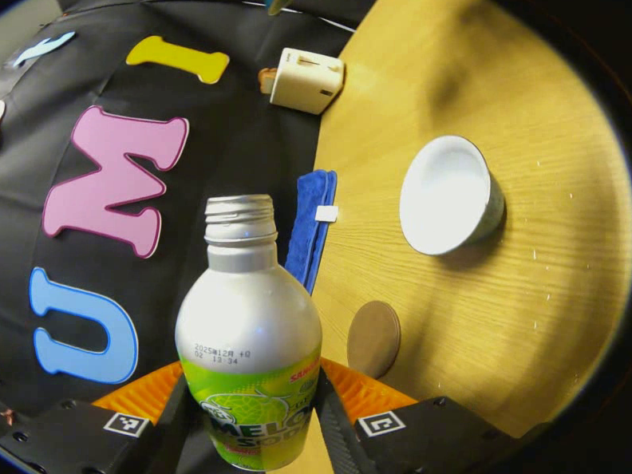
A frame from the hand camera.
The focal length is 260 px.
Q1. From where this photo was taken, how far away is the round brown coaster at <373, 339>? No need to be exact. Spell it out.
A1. Twenty-four centimetres.

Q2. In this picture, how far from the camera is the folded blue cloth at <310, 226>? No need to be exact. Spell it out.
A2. Fifty centimetres.

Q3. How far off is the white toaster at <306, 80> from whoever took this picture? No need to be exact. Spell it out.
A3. Forty-two centimetres.

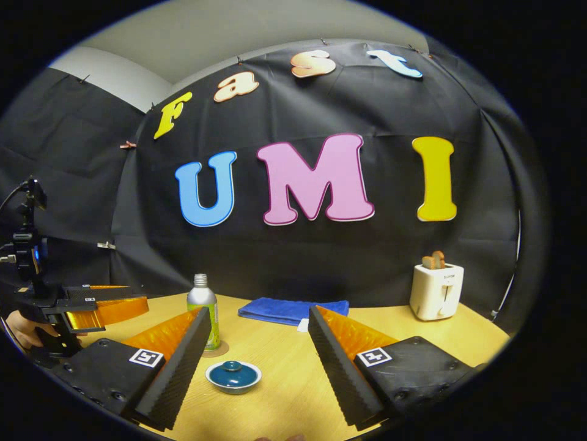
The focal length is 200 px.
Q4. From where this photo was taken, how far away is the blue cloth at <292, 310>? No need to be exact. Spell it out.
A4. Fifty-seven centimetres.

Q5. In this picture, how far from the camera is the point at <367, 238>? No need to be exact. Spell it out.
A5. Fifty-eight centimetres.

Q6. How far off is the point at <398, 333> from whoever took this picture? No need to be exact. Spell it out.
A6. Thirty-six centimetres.

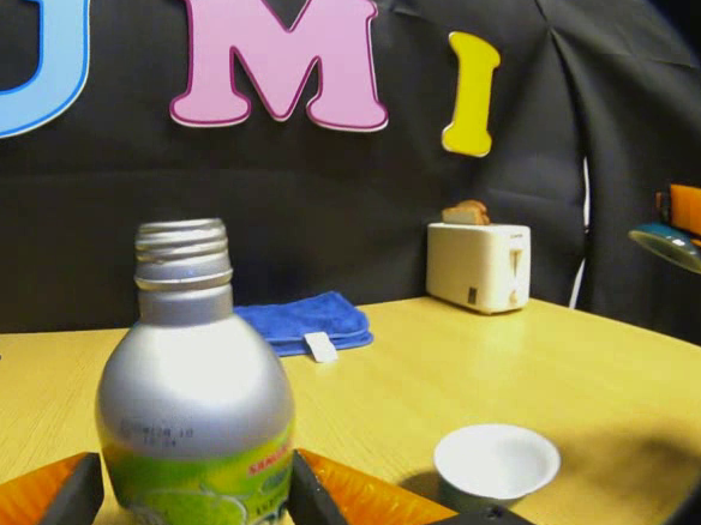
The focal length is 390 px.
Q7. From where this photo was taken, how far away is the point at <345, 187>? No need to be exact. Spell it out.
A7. Fifty-seven centimetres.

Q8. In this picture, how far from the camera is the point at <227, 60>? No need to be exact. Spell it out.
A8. Forty-four centimetres.

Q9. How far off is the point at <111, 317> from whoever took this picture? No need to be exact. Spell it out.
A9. Forty-four centimetres.

